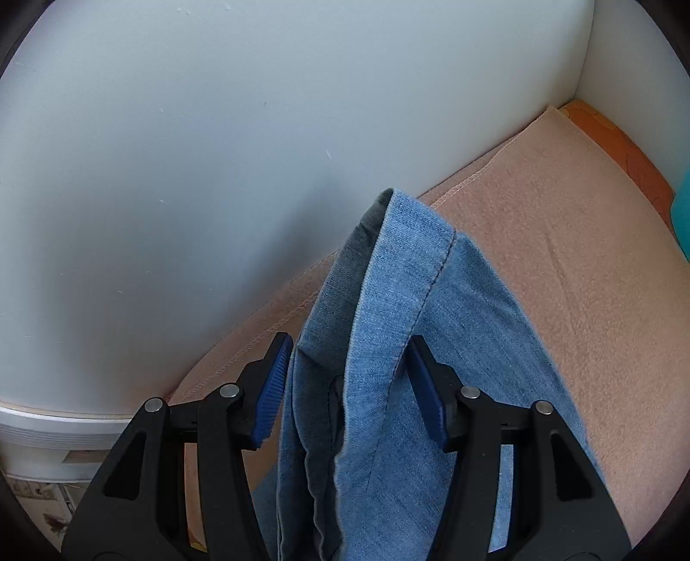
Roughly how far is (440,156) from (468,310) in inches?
4.34

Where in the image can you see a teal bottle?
[684, 207]

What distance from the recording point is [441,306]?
0.13 m

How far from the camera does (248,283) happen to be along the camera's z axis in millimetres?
165

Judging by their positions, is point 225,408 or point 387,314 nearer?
point 225,408

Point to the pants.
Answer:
[388, 281]

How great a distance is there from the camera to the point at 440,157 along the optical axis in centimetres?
17.0

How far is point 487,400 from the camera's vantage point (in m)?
0.07

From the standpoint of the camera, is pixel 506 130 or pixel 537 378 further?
pixel 506 130

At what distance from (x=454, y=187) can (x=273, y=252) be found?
0.14 m

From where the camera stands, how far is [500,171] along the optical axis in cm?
17.8

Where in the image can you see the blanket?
(582, 259)

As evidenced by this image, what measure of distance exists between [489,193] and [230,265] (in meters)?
0.19

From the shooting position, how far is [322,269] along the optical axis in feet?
0.60

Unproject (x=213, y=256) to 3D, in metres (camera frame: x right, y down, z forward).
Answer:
(-0.073, -0.009, 0.135)

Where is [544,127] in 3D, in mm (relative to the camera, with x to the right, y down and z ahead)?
(196, -143, 177)

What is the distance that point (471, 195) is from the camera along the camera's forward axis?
7.03 inches

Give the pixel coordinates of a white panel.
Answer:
(216, 151)

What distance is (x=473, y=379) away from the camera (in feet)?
0.40

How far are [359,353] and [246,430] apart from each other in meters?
0.05

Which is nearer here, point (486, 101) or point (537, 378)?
point (537, 378)
